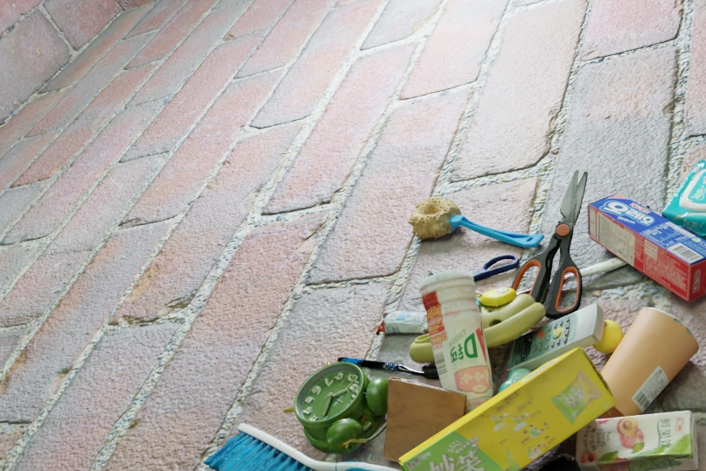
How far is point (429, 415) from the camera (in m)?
0.933
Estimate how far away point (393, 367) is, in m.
1.089
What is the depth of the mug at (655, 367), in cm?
89.4
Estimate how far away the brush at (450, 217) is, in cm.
123.5
